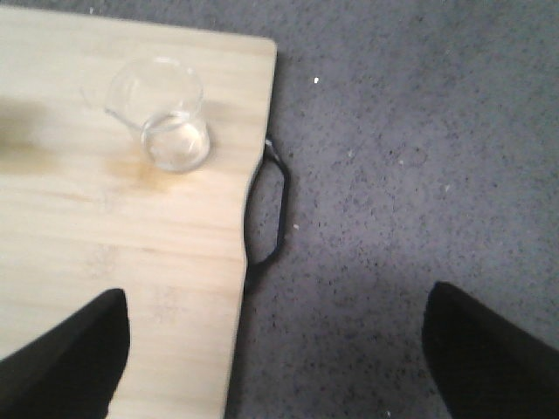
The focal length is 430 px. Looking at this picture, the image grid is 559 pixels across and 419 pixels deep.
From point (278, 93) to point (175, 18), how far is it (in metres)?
0.106

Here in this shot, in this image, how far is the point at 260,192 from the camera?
0.295 metres

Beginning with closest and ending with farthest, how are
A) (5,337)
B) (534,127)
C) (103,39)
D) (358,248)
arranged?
(5,337)
(358,248)
(103,39)
(534,127)

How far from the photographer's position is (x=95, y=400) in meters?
0.094

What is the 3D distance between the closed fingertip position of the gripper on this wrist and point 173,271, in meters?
0.152

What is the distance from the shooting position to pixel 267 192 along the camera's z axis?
296mm

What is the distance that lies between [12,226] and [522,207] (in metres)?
0.335

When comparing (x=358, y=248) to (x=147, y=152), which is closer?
(x=147, y=152)

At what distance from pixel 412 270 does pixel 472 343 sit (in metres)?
0.196

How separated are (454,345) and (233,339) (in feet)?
0.534

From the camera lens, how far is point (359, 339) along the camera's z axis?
26.4 cm

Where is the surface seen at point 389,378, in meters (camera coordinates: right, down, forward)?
(0.064, 0.107, 0.258)

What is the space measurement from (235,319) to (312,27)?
0.242 metres

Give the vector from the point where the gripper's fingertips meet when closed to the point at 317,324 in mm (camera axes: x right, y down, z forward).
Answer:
(21, 45, 149)

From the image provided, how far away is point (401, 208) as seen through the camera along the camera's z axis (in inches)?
11.77

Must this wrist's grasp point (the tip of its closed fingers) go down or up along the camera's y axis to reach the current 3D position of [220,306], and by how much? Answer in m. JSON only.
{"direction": "down", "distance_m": 0.030}

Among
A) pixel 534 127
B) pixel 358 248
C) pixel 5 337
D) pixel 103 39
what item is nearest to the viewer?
pixel 5 337

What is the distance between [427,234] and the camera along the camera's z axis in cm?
29.3

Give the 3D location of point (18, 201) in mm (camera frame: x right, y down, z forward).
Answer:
(-161, 1, 263)

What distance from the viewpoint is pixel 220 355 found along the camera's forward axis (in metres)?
0.237

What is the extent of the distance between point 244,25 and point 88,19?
11.6cm

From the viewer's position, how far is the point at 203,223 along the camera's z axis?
0.266 meters

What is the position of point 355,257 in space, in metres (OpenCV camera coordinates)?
(0.048, 0.038, 0.283)

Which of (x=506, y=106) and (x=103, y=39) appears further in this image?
(x=506, y=106)

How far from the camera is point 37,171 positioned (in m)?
0.271

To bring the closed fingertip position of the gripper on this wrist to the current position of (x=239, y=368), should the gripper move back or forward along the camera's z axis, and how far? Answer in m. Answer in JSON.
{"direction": "forward", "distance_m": 0.136}

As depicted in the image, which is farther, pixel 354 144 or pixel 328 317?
pixel 354 144
